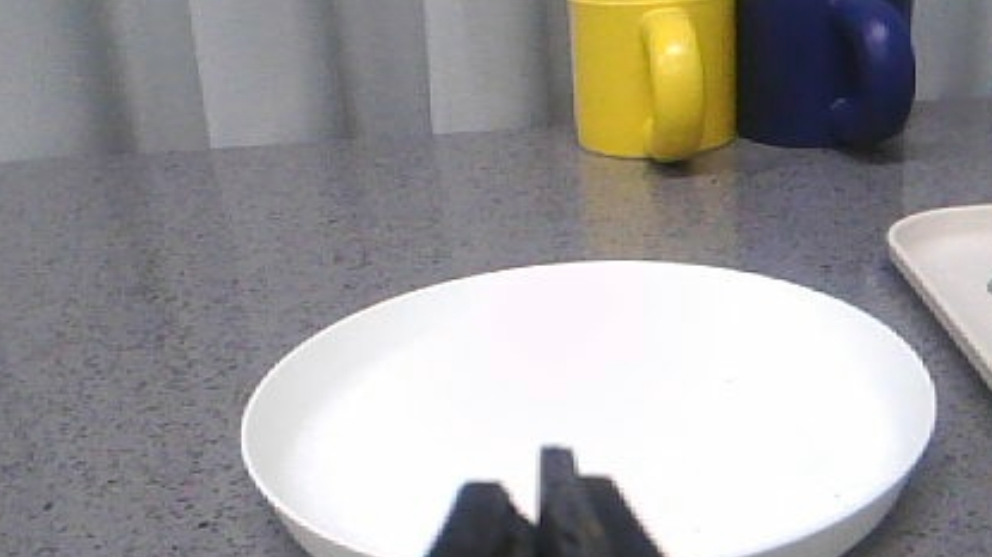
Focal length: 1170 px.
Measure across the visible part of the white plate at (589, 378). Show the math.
Actual span ≈ 17.6 cm
Edges: (242, 422), (931, 442)
Span in pixels = sqrt((931 - 242)^2 + (442 - 422)^2) = 689 px
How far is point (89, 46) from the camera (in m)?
0.699
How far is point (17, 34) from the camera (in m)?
0.686
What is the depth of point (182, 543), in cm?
30.2
